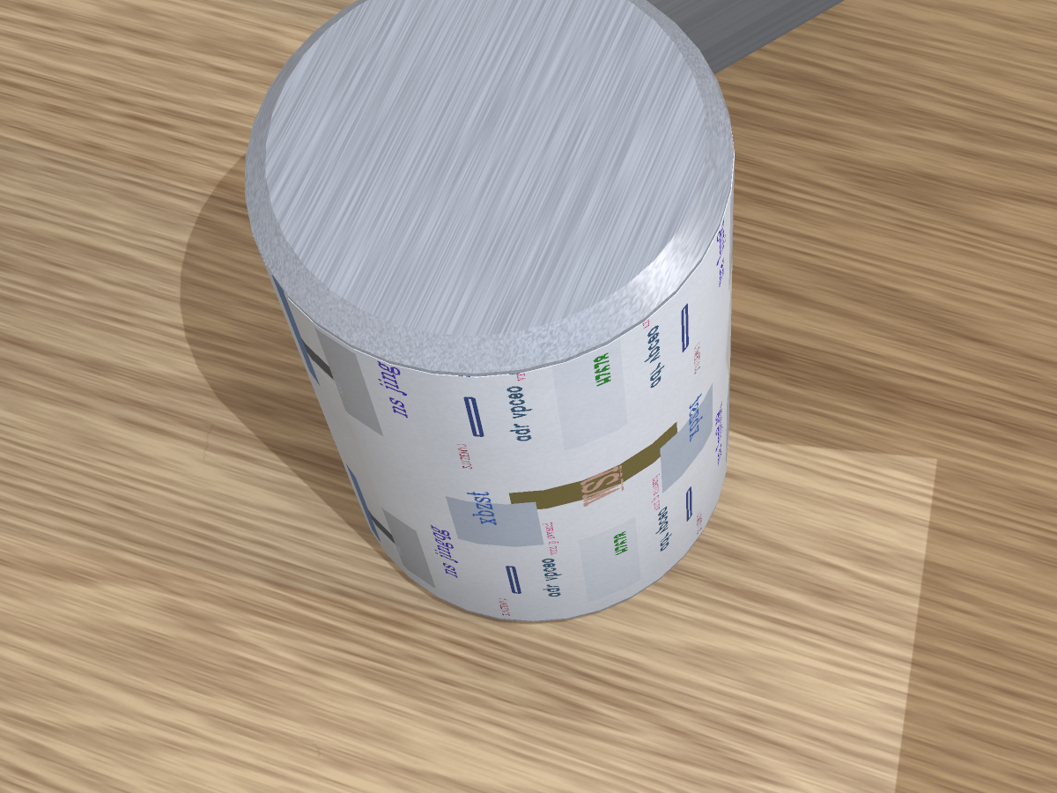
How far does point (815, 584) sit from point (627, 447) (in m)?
0.076

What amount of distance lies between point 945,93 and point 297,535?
0.547ft

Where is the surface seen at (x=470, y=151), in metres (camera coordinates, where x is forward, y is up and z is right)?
(0.291, 0.036, -0.009)

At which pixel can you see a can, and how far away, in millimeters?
(509,286), 280 millimeters

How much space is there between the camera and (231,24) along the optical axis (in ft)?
1.458

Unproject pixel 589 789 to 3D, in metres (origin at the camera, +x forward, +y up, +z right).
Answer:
(0.358, -0.072, 0.011)

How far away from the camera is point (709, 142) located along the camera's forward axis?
0.289 meters

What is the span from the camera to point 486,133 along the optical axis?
292 millimetres

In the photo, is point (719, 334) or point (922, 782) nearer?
point (719, 334)

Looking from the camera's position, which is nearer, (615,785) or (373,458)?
(373,458)

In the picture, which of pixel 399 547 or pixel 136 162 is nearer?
pixel 399 547

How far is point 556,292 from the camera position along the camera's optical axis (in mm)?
279

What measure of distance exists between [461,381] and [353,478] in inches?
2.96

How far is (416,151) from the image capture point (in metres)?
0.292

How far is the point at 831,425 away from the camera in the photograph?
1.271 feet

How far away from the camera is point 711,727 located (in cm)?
36.2

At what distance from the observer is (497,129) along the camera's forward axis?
0.960ft

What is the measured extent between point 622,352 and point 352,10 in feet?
0.231
